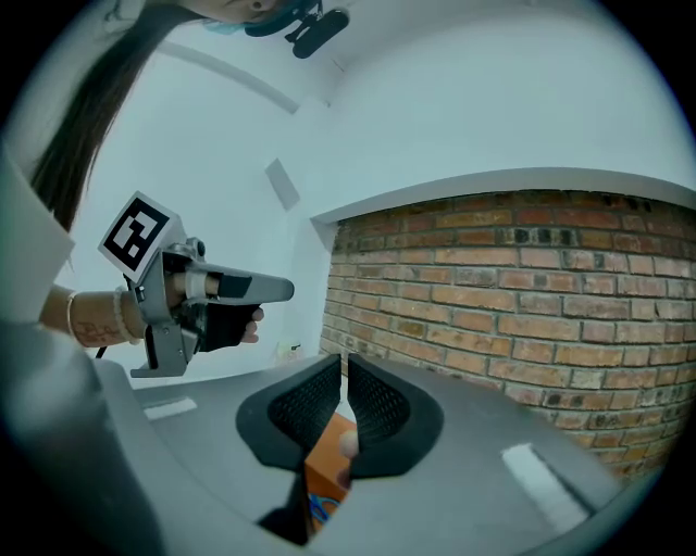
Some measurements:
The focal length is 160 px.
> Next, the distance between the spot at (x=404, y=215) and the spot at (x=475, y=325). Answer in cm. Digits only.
43.1
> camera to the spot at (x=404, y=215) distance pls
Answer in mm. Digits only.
566
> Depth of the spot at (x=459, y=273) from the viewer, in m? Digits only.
0.414
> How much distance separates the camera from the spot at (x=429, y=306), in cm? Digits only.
45.9
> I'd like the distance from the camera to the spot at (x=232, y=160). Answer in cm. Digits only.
58.1
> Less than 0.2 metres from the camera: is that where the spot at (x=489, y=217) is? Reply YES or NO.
NO
